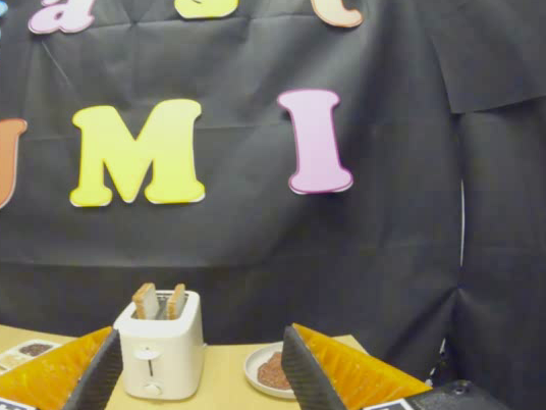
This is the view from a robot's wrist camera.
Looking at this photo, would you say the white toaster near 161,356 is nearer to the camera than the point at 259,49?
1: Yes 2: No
1
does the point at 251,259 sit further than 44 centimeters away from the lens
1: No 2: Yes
2
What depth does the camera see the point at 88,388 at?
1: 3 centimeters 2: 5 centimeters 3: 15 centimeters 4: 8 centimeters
4
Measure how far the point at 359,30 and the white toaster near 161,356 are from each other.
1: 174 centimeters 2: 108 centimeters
2
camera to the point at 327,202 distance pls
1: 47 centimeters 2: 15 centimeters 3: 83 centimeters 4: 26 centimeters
3
